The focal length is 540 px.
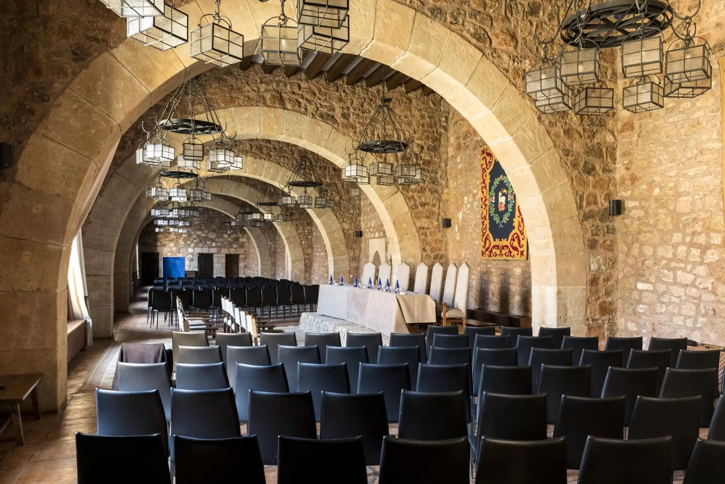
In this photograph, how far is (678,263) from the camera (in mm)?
6105

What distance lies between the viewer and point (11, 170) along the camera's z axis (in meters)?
4.36

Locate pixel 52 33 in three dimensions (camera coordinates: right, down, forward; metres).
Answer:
(-2.59, -1.74, 4.48)

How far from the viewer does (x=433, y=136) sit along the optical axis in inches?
405

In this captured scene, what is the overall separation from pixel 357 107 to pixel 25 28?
19.5 ft

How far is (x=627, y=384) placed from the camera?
10.8 ft

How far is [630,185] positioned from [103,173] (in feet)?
20.3

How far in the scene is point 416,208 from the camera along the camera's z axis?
1028 cm

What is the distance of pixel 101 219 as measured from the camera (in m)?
8.88

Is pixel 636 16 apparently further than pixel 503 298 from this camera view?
No

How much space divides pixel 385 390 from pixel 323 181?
10.7 m

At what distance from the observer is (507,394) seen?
10.3 ft

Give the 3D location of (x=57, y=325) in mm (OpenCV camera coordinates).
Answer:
(-2608, 711, 4570)

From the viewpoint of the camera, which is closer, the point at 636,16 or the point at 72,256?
the point at 636,16

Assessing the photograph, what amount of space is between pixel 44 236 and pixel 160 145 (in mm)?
2040

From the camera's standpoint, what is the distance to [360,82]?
9.59 m

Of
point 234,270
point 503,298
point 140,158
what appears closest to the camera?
point 140,158

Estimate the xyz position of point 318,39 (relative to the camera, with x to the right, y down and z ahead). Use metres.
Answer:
(-0.30, -1.36, 3.60)

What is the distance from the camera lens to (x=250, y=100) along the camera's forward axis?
869cm

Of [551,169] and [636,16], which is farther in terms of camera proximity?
[551,169]

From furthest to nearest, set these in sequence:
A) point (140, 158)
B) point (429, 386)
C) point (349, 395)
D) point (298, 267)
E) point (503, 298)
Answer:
1. point (298, 267)
2. point (503, 298)
3. point (140, 158)
4. point (429, 386)
5. point (349, 395)

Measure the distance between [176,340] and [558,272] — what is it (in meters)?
4.53

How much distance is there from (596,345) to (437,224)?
6074 mm
